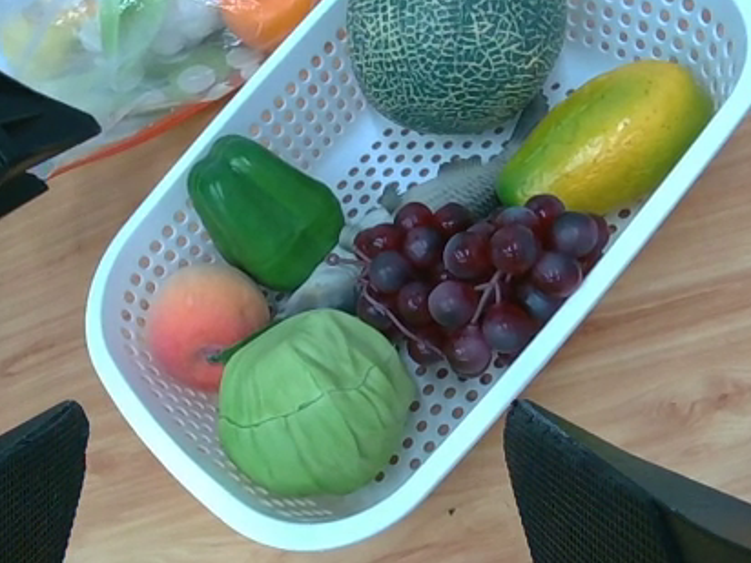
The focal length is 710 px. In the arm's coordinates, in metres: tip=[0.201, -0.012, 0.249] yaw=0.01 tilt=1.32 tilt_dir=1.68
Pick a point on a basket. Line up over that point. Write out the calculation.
Basket: at (166, 430)
Going straight down, the gripper lands at: (488, 546)
Offset right in the image ≈ -0.138 m
Offset up in the image ≈ 0.052 m
Image right, in the arm's axes = (cos(yaw), sin(yaw)) = (cos(0.01), sin(0.01)) = (1.000, 0.010)
Image up, in the arm's axes = (-sin(yaw), cos(yaw)) = (-0.010, 1.000)
Move = offset right × image right + offset up × image up = -0.138 × (1.000, 0.010) + 0.052 × (-0.010, 1.000) = (-0.139, 0.051) m
Target = tip + move = (0.201, -0.012) + (-0.139, 0.051) = (0.062, 0.039) m
Length of the move = √((-0.139)² + 0.051²) = 0.148 m
Lined up already (within 0.02 m)? 0.148 ≥ 0.02, so no
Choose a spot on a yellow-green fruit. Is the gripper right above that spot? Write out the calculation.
Yellow-green fruit: at (611, 137)
Going straight down, the gripper lands at: (488, 546)
Offset right in the image ≈ 0.090 m
Offset up in the image ≈ 0.177 m
Image right, in the arm's axes = (cos(yaw), sin(yaw)) = (cos(0.01), sin(0.01)) = (1.000, 0.010)
Image up, in the arm's axes = (-sin(yaw), cos(yaw)) = (-0.010, 1.000)
Move = offset right × image right + offset up × image up = 0.090 × (1.000, 0.010) + 0.177 × (-0.010, 1.000) = (0.088, 0.178) m
Target = tip + move = (0.201, -0.012) + (0.088, 0.178) = (0.289, 0.166) m
Length of the move = √(0.088² + 0.178²) = 0.199 m
Lined up (within 0.02 m)? 0.199 ≥ 0.02, so no
